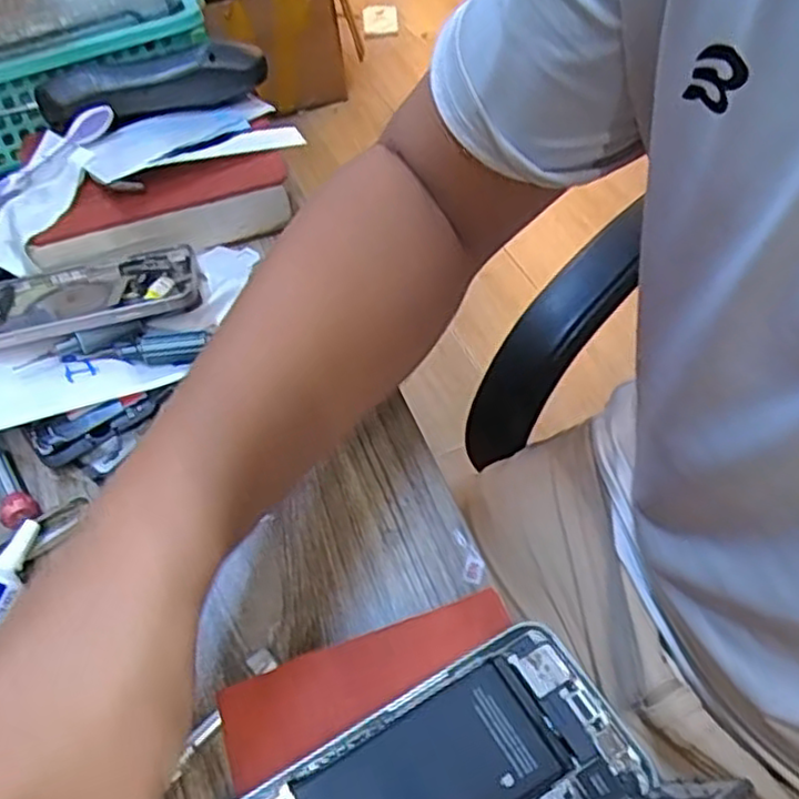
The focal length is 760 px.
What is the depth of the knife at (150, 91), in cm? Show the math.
Edges: (39, 111), (268, 64)
Real span parallel to the image plane: about 14.9 cm
Apparent span = sqrt((268 - 39)^2 + (111 - 64)^2) = 234 px
Distance from the camera = focal length * real span / apparent span = 760 * 14.9 / 234 = 48.4 cm
